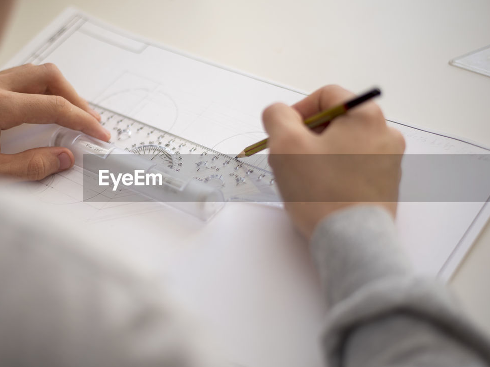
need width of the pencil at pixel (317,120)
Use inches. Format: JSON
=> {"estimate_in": 0.3}
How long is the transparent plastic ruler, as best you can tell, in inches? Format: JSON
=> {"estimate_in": 6.4}
